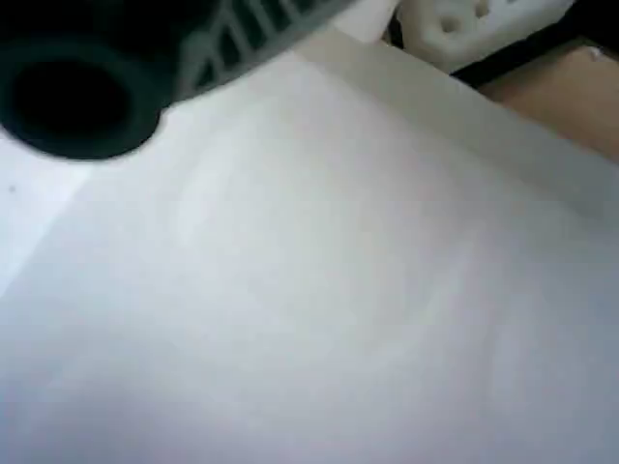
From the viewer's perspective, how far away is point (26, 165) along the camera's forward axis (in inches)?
7.49

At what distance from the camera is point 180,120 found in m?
0.186

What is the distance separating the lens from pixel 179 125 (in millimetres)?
187

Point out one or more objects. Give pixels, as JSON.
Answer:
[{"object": "sleeve", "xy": [68, 97]}]
